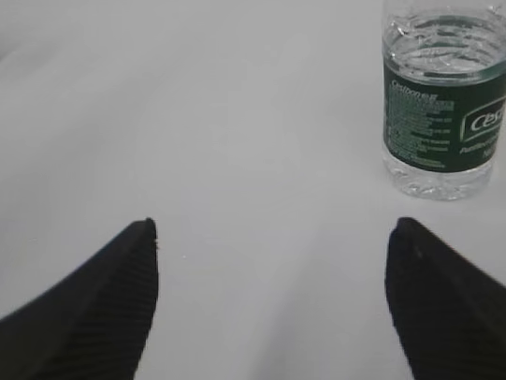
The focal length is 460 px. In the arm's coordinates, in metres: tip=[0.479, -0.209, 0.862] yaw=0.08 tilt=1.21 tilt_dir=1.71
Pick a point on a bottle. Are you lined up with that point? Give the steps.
Bottle: at (449, 91)
Where the gripper would land, going straight down: (303, 374)
Error right in the picture: about 0.077 m
Error up in the picture: about 0.089 m
Picture right, in the arm's axes = (cos(yaw), sin(yaw)) = (cos(0.08), sin(0.08)) = (0.997, 0.080)
Picture up, in the arm's axes = (-sin(yaw), cos(yaw)) = (-0.080, 0.997)
Move = error right * picture right + error up * picture up = 0.077 * (0.997, 0.080) + 0.089 * (-0.080, 0.997) = (0.070, 0.095) m
Goal = tip + move = (0.479, -0.209) + (0.070, 0.095) = (0.549, -0.114) m
Length of the move = sqrt(0.070^2 + 0.095^2) = 0.118 m
Lined up (within 0.02 m)? 0.118 >= 0.02, so no
